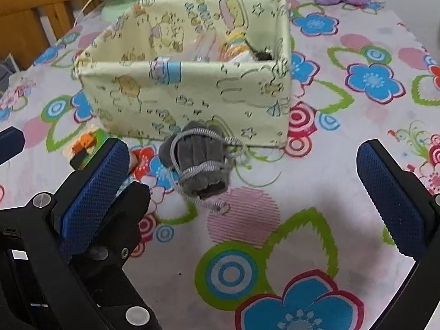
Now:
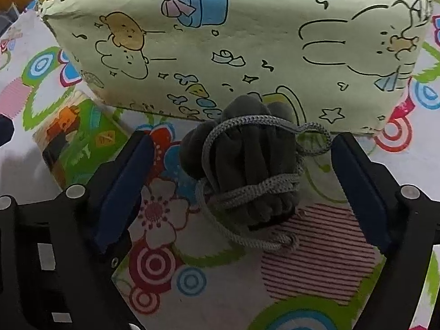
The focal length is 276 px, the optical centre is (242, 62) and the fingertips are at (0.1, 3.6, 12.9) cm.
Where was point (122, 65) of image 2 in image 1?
[126, 105]
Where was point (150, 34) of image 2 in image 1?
[143, 87]
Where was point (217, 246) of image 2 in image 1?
[181, 212]
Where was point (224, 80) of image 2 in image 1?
[184, 113]
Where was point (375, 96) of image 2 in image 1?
[269, 119]
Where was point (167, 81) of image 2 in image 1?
[152, 115]
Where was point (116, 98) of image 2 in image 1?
[119, 128]
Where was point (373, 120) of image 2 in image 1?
[275, 136]
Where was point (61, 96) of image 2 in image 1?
[76, 128]
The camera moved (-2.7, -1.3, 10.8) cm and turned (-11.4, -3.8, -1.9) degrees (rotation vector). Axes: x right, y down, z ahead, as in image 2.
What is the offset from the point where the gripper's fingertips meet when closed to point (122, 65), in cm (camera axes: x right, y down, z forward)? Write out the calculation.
Match in image 1: (126, 105)
Lens distortion: too large to triangulate
Depth ≈ 13.6 cm
Right of the camera ≈ -6.3 cm
Down from the camera ≈ 0.1 cm
Offset = (right, down, depth) − fingertips = (-6.3, 0.1, 13.6) − (0.1, 3.6, 12.9) = (-6.4, -3.5, 0.7) cm
Between the fingers? no
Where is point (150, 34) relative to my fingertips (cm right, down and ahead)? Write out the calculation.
Match in image 1: (143, 87)
Lens distortion: too large to triangulate
Depth ≈ 12.0 cm
Right of the camera ≈ -4.2 cm
Down from the camera ≈ -1.3 cm
Offset = (right, down, depth) − fingertips = (-4.2, -1.3, 12.0) − (0.1, 3.6, 12.9) = (-4.3, -4.9, -0.9) cm
Between the fingers? no
